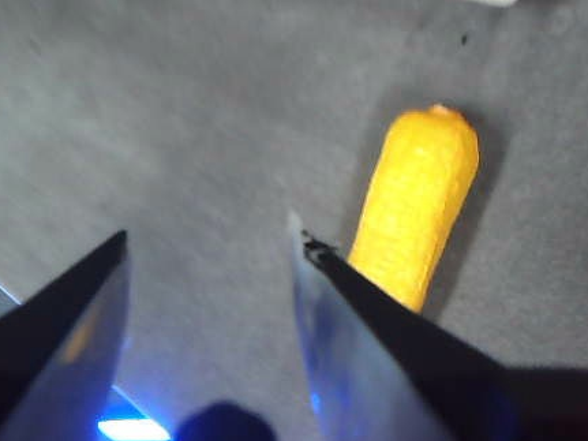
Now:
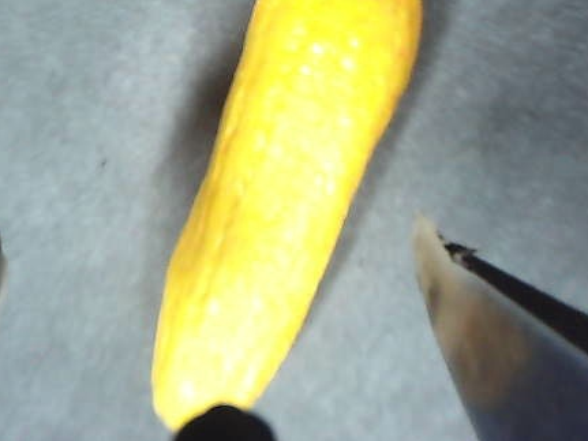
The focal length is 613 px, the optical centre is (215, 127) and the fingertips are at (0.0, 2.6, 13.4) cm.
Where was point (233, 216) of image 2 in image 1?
[372, 233]
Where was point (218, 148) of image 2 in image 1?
[365, 206]
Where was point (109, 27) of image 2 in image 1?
[311, 162]
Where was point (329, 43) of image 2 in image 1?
[420, 148]
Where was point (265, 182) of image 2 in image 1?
[387, 219]
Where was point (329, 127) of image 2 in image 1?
[422, 188]
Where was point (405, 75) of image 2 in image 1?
[467, 169]
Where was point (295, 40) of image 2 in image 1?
[403, 148]
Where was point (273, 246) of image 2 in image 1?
[393, 248]
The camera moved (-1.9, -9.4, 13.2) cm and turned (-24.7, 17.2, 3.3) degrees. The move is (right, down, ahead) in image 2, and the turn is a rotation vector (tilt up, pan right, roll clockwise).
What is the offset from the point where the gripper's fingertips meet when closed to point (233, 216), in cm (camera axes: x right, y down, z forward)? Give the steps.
In image 1: (372, 233)
Lens distortion: small
With the camera's turn undone = (372, 233) rotated by (24.7, -17.2, -3.3) degrees = (181, -41)
Shift in y = -41 - 216 = -257 px
Pixels from centre = -41 - 127 = -168 px
Depth = (focal length · move down - pixels from centre · move ahead) / shift = (613 · (-9.4) - (-168) · 13.2) / (-257) = (-5762.2 - (-2217.6)) / (-257) = -3544.6 / (-257) = 13.8 cm
Right of the camera = (x - centre x) · depth / focal length = (233 - 215) · 13.8 / 613 = 0.4 cm
Down from the camera = (y - centre y) · depth / focal length = (216 - 127) · 13.8 / 613 = 2.0 cm
From the fingertips = (right, down, depth) - fingertips = (0.4, 2.0, 13.8) - (0.0, 2.6, 13.4) = (0.4, -0.6, 0.4) cm
Between the fingers? maybe
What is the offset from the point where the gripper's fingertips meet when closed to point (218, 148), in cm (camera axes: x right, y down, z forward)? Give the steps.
In image 1: (365, 206)
Lens distortion: small
With the camera's turn undone = (365, 206) rotated by (24.7, -17.2, -3.3) degrees = (174, -69)
Shift in y = -69 - 148 = -217 px
Pixels from centre = -69 - 127 = -196 px
Depth = (focal length · move down - pixels from centre · move ahead) / shift = (613 · (-9.4) - (-196) · 13.2) / (-217) = (-5762.2 - (-2587.2)) / (-217) = -3175 / (-217) = 14.6 cm
Right of the camera = (x - centre x) · depth / focal length = (218 - 215) · 14.6 / 613 = 0.1 cm
Down from the camera = (y - centre y) · depth / focal length = (148 - 127) · 14.6 / 613 = 0.5 cm
From the fingertips = (right, down, depth) - fingertips = (0.1, 0.5, 14.6) - (0.0, 2.6, 13.4) = (0.1, -2.1, 1.2) cm
Between the fingers? no
